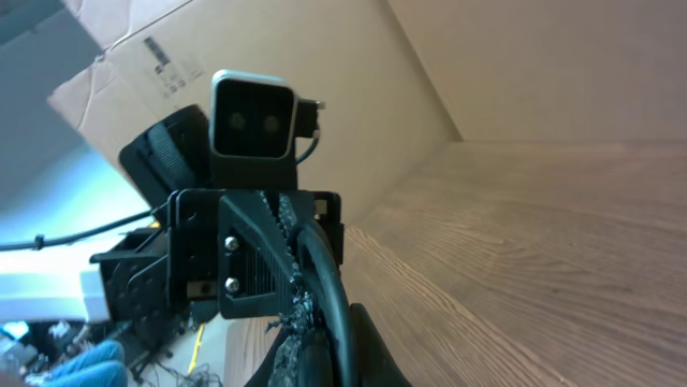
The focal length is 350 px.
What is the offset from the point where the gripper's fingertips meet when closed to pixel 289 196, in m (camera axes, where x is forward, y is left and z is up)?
(0.096, 0.028, 0.032)

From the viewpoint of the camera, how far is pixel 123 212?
2.77 metres

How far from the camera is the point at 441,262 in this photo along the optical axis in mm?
588

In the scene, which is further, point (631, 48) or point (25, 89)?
point (25, 89)

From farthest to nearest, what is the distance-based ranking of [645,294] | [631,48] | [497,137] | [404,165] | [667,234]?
[404,165] → [497,137] → [631,48] → [667,234] → [645,294]

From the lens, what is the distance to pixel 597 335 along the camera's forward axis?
343 mm

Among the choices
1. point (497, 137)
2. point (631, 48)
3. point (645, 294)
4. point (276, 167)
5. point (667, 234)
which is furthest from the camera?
point (497, 137)

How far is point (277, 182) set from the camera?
205 millimetres

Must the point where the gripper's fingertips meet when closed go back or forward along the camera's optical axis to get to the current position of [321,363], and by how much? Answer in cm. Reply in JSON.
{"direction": "back", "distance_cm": 3.2}

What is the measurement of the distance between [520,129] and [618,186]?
28.8cm

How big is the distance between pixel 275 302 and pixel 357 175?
2.735 feet

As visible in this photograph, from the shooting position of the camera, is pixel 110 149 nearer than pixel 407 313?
No

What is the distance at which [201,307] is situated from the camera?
19.6 centimetres

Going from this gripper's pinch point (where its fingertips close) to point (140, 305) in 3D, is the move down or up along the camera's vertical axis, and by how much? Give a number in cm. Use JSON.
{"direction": "down", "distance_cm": 4.9}

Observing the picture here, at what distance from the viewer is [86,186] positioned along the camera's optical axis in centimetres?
267.0

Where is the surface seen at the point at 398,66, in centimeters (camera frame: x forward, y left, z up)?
(92.5, -15.5, 33.3)

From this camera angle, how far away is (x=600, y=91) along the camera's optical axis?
53.7 cm

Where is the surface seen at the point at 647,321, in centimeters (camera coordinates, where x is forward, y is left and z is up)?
(32.6, -29.0, -12.3)

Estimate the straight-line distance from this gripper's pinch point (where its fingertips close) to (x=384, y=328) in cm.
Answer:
48.8

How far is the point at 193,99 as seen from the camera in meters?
0.78

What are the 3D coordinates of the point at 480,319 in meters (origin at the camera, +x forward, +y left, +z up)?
(0.445, -0.179, -0.164)

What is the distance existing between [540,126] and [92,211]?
3.09m

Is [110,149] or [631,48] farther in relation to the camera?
[110,149]

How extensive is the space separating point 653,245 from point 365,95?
26.96 inches

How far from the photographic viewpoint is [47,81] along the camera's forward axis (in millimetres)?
2522

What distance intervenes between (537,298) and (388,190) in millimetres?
606

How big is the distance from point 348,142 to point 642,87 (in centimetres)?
60.8
